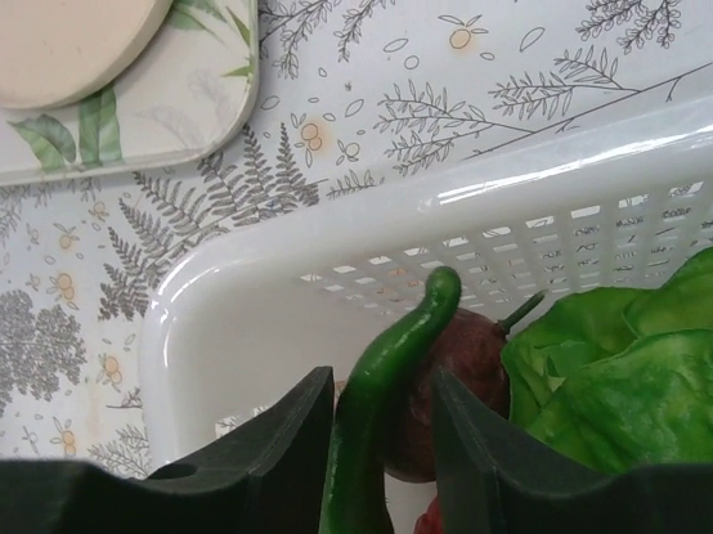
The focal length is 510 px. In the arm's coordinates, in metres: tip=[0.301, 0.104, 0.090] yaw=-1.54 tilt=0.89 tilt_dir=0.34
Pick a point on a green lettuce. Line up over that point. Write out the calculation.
Green lettuce: at (655, 373)
Spot straight below the gripper: (380, 379)
Gap right in the image ≈ 0.069 m
Gap up in the image ≈ 0.009 m
Image right, in the arm's axes = (cos(yaw), sin(yaw)) = (cos(-1.54), sin(-1.54)) = (0.031, -1.000)
Image up, in the arm's axes = (-sin(yaw), cos(yaw)) = (1.000, 0.031)
Move = gap right · image right + gap up · image up = 0.069 · (0.031, -1.000) + 0.009 · (1.000, 0.031) = (0.011, -0.069) m
Target = tip + move = (0.301, 0.104) + (0.011, -0.069) = (0.312, 0.035) m
Distance to move = √(0.011² + (-0.069)²) = 0.070 m
Lined up already (within 0.02 m)? 0.070 ≥ 0.02, so no
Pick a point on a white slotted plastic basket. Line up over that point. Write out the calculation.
White slotted plastic basket: at (578, 155)
Spot straight below the gripper: (380, 379)
Gap right in the image ≈ 0.054 m
Gap up in the image ≈ 0.053 m
Image right, in the arm's axes = (cos(yaw), sin(yaw)) = (cos(-1.54), sin(-1.54)) = (0.031, -1.000)
Image up, in the arm's axes = (-sin(yaw), cos(yaw)) = (1.000, 0.031)
Move = gap right · image right + gap up · image up = 0.054 · (0.031, -1.000) + 0.053 · (1.000, 0.031) = (0.055, -0.052) m
Target = tip + move = (0.301, 0.104) + (0.055, -0.052) = (0.356, 0.052) m
Distance to move = √(0.055² + (-0.052)²) = 0.076 m
Lined up already (within 0.02 m)? 0.076 ≥ 0.02, so no
